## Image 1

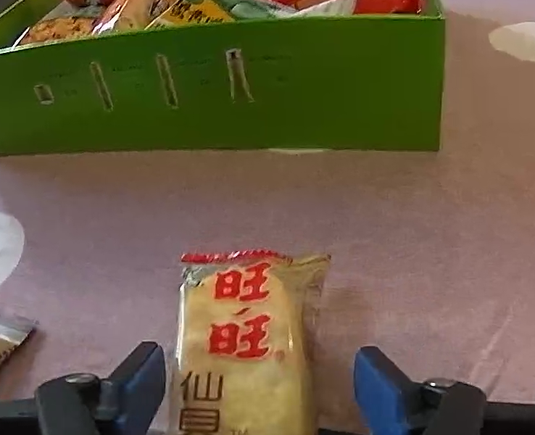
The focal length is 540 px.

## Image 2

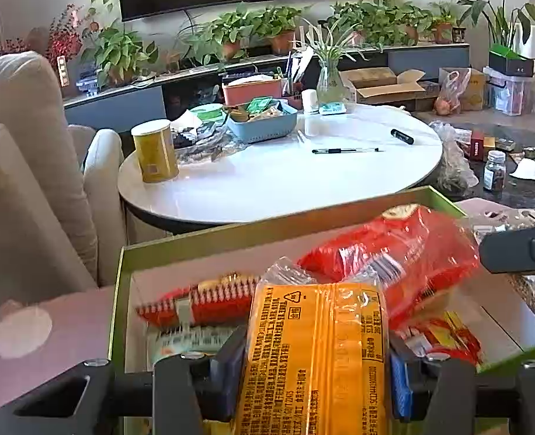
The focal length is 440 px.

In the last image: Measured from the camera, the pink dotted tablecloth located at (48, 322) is 370 mm away.
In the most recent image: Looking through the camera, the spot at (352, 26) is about 2399 mm away.
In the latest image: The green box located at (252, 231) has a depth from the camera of 353 mm.
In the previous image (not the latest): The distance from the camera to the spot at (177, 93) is 252 mm.
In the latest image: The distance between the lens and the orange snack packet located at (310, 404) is 105 mm.
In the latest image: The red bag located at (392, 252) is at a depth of 261 mm.
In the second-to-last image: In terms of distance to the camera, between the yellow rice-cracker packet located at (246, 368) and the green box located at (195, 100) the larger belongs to the green box.
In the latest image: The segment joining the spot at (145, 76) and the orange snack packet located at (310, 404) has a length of 2350 mm.
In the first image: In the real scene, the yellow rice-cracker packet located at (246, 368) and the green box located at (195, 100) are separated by 161 mm, point to point.
